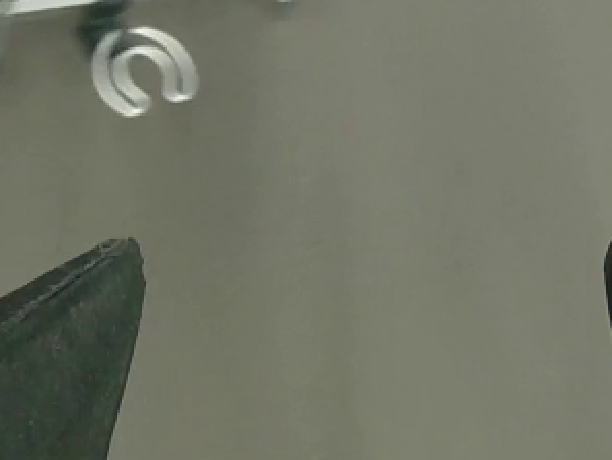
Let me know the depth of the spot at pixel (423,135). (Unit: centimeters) 59.0 cm.
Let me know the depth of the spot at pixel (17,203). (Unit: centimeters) 41.1 cm.
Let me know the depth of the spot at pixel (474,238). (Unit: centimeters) 59.2 cm.
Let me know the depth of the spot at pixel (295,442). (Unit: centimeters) 46.5 cm.
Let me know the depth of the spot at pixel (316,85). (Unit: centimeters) 54.3 cm.
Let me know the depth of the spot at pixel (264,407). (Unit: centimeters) 46.0 cm.
